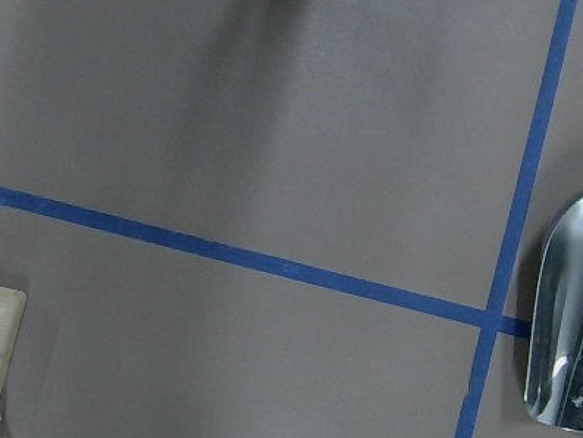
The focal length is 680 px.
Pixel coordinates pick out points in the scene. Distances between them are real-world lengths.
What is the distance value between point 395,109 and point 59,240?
0.680 ft

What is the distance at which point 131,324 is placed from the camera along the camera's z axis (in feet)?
1.250

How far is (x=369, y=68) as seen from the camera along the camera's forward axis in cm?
40.0

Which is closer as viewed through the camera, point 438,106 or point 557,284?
point 557,284

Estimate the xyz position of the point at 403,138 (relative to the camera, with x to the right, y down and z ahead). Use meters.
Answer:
(0.065, -0.046, 0.398)

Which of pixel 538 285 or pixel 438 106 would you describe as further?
pixel 438 106

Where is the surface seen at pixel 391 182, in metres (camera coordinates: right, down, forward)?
(0.058, -0.021, 0.396)

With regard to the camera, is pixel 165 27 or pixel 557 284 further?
pixel 165 27

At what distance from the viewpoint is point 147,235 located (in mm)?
385

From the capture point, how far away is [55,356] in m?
0.377

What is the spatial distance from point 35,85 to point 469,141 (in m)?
0.252

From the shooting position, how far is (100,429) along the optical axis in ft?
1.232

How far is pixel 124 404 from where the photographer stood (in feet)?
1.238

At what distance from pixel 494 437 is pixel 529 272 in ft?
0.318

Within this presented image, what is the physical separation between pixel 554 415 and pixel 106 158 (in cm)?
28.9

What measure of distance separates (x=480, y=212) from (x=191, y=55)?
19.1 centimetres

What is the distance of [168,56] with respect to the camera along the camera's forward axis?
0.393 metres

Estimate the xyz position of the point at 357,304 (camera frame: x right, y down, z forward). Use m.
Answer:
(0.038, 0.049, 0.390)

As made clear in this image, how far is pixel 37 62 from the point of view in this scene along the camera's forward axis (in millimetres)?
389

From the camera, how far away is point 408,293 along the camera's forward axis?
39.2cm

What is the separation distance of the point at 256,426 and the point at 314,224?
0.120 metres
